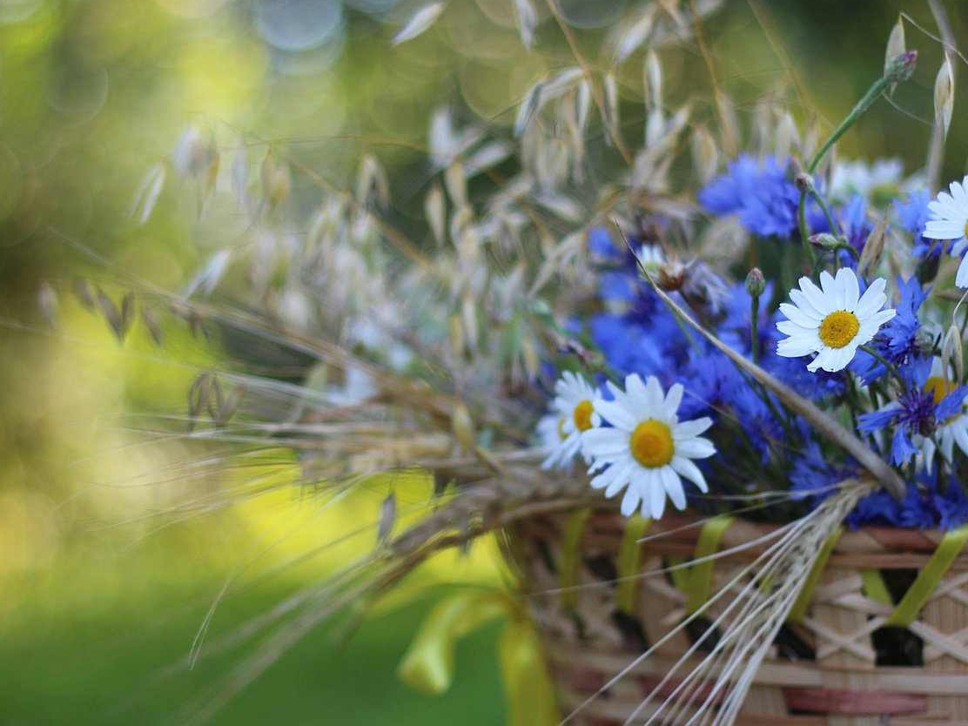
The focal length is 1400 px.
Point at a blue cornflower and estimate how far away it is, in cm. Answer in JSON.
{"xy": [756, 196], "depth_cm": 46.0}
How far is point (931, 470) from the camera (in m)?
0.424
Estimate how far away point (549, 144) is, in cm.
51.4
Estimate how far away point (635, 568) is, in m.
0.442
